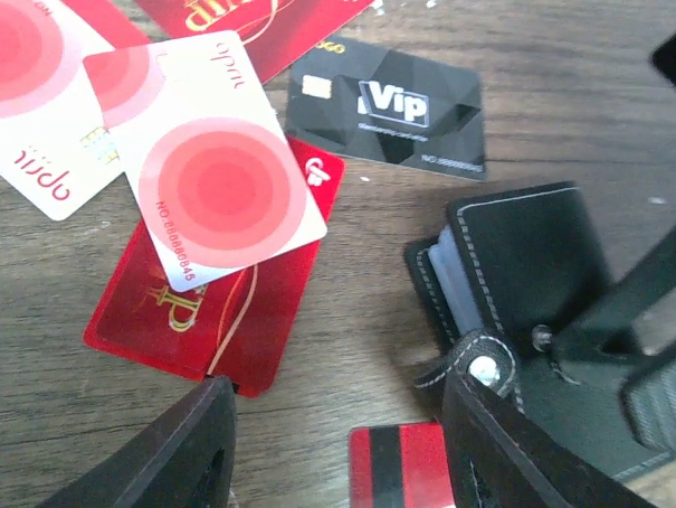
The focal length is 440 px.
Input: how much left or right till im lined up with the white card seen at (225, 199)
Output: Left: 3.8 centimeters
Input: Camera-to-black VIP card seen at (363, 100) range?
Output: 17.4 centimeters
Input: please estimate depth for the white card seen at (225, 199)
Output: 14.5 centimeters
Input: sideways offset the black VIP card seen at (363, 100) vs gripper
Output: Right: 1.0 centimeters
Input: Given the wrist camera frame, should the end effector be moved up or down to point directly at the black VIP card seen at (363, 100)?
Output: Up
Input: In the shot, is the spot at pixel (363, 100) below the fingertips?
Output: No
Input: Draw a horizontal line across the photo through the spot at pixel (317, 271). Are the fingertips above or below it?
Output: Below
